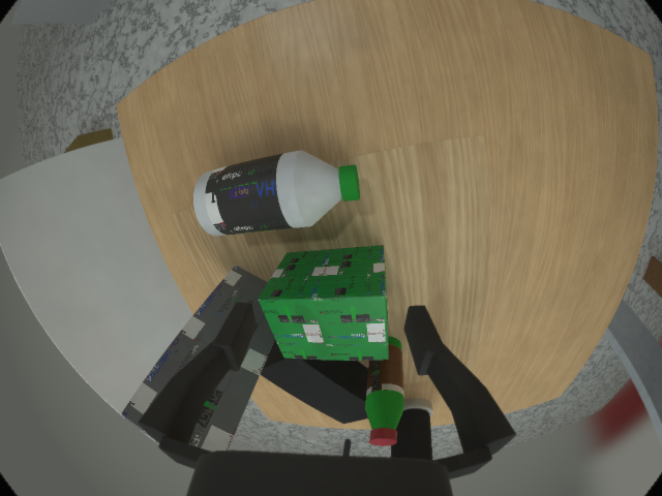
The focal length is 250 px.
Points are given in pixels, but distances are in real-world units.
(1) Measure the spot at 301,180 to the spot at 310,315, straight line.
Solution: 11.2 cm
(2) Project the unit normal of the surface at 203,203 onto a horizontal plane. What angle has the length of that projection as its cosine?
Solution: 74 deg
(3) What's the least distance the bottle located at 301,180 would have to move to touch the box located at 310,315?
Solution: 4.4 cm
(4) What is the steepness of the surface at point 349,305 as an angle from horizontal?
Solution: 0 deg
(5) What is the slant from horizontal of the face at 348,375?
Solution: 90 deg
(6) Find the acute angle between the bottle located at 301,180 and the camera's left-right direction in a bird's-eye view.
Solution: 9 deg
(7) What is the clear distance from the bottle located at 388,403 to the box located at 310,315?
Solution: 5.9 cm
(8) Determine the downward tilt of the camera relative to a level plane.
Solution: 61 deg
